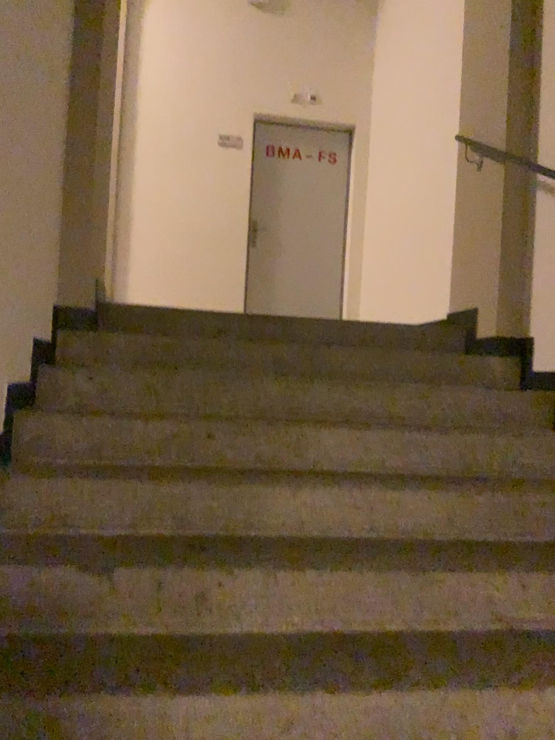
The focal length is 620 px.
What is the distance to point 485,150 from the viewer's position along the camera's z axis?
3.18 m

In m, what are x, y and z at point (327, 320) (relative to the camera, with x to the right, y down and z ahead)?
(0.27, -0.22, 3.31)

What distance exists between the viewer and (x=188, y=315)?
2955mm

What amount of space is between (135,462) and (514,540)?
1212 mm

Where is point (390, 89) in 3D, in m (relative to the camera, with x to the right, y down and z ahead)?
(0.89, -2.13, 4.84)

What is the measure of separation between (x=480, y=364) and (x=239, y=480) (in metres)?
1.41

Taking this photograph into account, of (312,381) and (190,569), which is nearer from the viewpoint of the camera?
(190,569)

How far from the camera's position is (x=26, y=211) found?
1958 mm

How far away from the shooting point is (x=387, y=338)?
10.3 ft

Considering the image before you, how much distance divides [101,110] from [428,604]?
95.3 inches

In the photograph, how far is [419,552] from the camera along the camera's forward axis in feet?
5.77

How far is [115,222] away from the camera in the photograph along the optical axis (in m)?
3.29

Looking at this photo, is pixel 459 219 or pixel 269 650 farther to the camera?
pixel 459 219

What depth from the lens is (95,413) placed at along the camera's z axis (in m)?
2.23

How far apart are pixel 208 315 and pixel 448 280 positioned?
1551 millimetres

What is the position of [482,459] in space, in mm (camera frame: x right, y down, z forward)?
(777, 368, 2328)

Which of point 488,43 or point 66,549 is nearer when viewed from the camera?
point 66,549

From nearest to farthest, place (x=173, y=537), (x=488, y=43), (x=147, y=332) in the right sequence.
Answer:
(x=173, y=537), (x=147, y=332), (x=488, y=43)

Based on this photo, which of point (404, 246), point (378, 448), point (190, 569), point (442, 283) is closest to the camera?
point (190, 569)

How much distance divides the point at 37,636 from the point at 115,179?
7.60 ft

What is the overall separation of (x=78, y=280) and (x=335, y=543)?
1.61m

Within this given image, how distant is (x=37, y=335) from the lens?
2.16m

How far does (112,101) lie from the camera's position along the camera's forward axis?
2.91m
